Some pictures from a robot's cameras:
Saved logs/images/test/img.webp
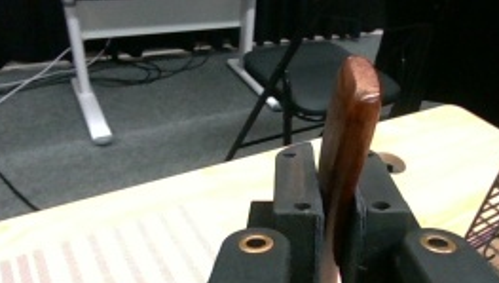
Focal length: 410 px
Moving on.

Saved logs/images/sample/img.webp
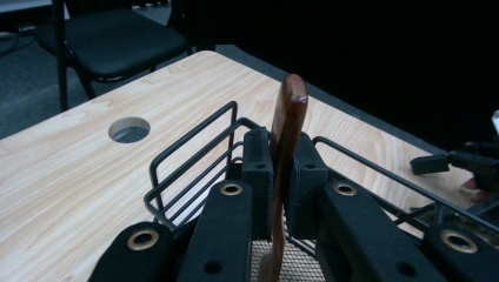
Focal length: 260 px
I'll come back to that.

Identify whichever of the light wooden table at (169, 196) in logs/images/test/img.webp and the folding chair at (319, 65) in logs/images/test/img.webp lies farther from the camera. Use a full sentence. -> Between the light wooden table at (169, 196) in logs/images/test/img.webp and the folding chair at (319, 65) in logs/images/test/img.webp, the more distant from the lens is the folding chair.
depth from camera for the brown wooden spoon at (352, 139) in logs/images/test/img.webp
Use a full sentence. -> The z-distance from the camera to the brown wooden spoon at (352, 139) in logs/images/test/img.webp is 0.08 metres.
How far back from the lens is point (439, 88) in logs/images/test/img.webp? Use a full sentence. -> From where the picture was taken, point (439, 88) in logs/images/test/img.webp is about 1.70 metres away.
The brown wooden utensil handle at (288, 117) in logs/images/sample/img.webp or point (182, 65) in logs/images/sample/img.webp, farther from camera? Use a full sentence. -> Between the brown wooden utensil handle at (288, 117) in logs/images/sample/img.webp and point (182, 65) in logs/images/sample/img.webp, the object deeper in the scene is point (182, 65) in logs/images/sample/img.webp.
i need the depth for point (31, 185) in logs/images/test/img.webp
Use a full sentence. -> The camera sees point (31, 185) in logs/images/test/img.webp at a depth of 1.36 metres.
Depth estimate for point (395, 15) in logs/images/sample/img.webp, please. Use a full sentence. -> The z-distance from the camera to point (395, 15) in logs/images/sample/img.webp is 1.00 metres.
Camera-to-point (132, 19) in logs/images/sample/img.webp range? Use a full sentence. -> From the lens, point (132, 19) in logs/images/sample/img.webp is about 0.94 metres away.
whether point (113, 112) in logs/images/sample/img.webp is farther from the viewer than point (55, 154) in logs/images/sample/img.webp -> yes
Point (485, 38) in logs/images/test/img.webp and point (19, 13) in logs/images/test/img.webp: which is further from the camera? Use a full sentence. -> Of point (485, 38) in logs/images/test/img.webp and point (19, 13) in logs/images/test/img.webp, the one with the larger depth is point (19, 13) in logs/images/test/img.webp.
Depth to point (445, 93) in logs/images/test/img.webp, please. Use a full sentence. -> Seen from the camera, point (445, 93) in logs/images/test/img.webp lies at a depth of 1.68 metres.
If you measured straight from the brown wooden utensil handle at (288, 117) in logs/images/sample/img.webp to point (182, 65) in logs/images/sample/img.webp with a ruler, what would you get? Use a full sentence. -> Taking depth into account, the brown wooden utensil handle at (288, 117) in logs/images/sample/img.webp and point (182, 65) in logs/images/sample/img.webp are 0.42 metres apart.
